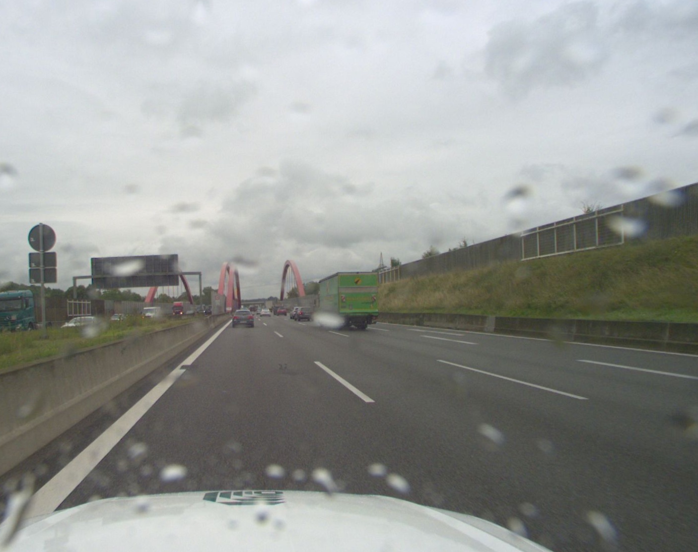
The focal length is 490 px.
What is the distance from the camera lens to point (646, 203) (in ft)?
106

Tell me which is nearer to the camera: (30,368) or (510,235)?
(30,368)

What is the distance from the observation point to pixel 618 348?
19.1 m

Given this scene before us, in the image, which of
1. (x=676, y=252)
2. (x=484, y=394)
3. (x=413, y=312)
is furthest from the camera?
(x=413, y=312)

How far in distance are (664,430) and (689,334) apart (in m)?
13.3

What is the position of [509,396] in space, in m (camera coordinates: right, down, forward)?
(2.52, 2.00, 8.85)

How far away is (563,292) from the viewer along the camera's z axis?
1223 inches

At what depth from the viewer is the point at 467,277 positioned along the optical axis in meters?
48.3

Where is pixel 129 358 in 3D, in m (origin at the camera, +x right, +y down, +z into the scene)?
(-4.60, 1.68, 9.41)

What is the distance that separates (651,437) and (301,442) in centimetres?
399

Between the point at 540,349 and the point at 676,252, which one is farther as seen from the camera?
the point at 676,252

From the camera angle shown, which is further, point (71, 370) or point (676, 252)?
point (676, 252)

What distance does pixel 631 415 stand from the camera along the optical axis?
7.71m

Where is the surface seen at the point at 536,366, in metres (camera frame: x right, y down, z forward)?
(4.43, 2.27, 13.51)

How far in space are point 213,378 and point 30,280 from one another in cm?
612

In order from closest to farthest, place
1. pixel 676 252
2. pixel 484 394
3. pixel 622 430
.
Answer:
pixel 622 430, pixel 484 394, pixel 676 252

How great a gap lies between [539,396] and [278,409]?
447cm

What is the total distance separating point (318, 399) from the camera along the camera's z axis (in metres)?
8.08

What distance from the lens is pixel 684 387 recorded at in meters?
10.3

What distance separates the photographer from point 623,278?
28401 millimetres

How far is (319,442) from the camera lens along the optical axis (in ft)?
18.1

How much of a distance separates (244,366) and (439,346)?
9560 millimetres

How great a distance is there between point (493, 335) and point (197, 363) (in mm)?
17569
